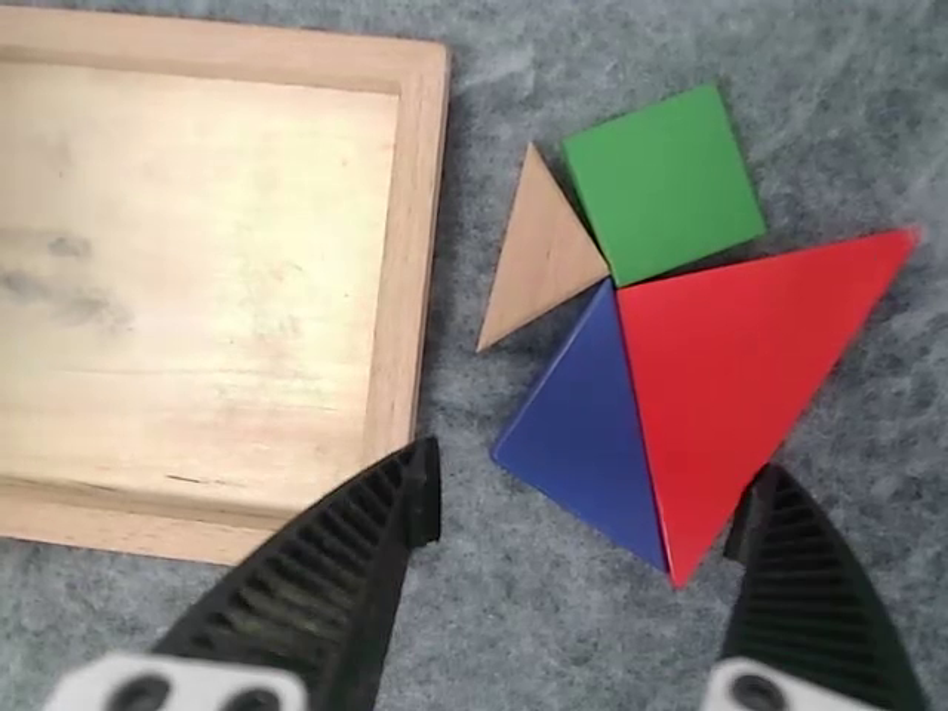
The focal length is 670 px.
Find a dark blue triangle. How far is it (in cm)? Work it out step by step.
Location: (593, 430)
Opposite edges: (491, 453), (640, 425)
Span in pixels = √((640 - 491)² + (453 - 425)²) = 152 px
Actual span ≈ 3.4 cm
Distance from the camera = focal length · actual span / span in pixels = 670 · 3.4 / 152 = 15.0 cm
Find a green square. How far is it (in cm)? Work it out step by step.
Location: (661, 181)
Opposite edges: (586, 215), (743, 157)
Span in pixels = √((743 - 586)² + (215 - 157)²) = 167 px
Actual span ≈ 3.6 cm
Distance from the camera = focal length · actual span / span in pixels = 670 · 3.6 / 167 = 14.4 cm
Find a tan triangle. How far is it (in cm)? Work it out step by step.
Location: (535, 259)
Opposite edges: (501, 246), (607, 273)
Span in pixels = √((607 - 501)² + (273 - 246)²) = 109 px
Actual span ≈ 2.5 cm
Distance from the camera = focal length · actual span / span in pixels = 670 · 2.5 / 109 = 15.4 cm
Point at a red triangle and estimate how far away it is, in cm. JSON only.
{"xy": [742, 371], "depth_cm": 14.8}
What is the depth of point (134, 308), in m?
0.16
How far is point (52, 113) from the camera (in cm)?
16.2
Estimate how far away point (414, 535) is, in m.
0.12
